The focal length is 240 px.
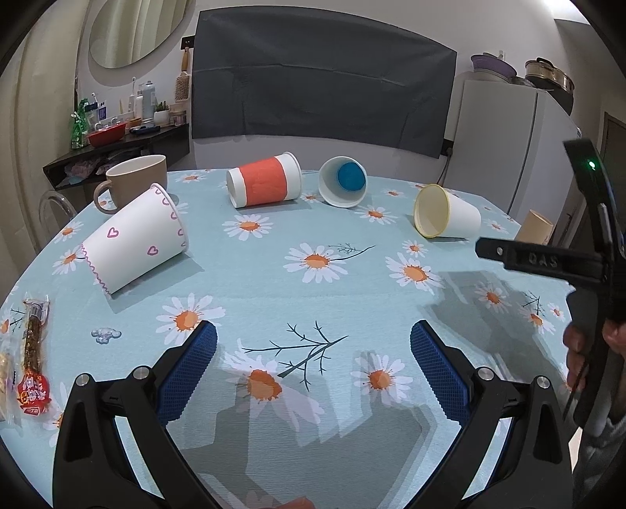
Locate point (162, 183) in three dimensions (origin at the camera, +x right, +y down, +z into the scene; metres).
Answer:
(-0.216, -0.104, 0.289)

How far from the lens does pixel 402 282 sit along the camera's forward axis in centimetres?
22.2

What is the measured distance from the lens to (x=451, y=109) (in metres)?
0.882

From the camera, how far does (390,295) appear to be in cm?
20.6

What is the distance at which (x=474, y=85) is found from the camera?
2.394 feet

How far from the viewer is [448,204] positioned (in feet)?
0.864

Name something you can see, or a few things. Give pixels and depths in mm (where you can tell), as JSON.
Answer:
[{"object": "brown mug", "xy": [133, 182], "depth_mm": 242}, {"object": "heart-print cup", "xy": [137, 243], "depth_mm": 156}, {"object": "cluttered shelf", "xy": [117, 137]}]

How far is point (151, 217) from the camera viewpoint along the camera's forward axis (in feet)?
0.536

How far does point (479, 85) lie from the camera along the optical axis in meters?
0.699

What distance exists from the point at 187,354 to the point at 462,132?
1.307 m

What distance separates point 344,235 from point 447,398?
22.7cm

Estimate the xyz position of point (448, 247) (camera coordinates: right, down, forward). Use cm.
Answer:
(18.7, -1.1, 29.3)

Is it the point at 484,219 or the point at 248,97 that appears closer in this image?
the point at 484,219

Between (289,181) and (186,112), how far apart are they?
0.835 metres

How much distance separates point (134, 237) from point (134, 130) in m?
0.880

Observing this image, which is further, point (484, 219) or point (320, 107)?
point (320, 107)

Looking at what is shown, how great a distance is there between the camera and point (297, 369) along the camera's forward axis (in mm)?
140

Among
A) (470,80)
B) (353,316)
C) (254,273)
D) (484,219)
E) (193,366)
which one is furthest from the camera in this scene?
(470,80)
